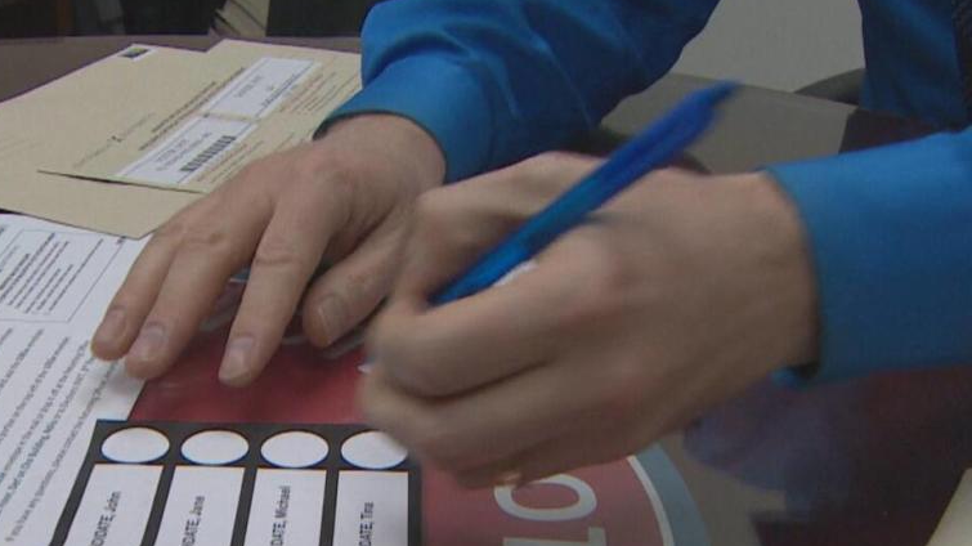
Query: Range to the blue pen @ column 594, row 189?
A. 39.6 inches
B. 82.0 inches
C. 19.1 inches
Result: C.
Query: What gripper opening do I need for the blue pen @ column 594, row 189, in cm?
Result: 0.9 centimetres
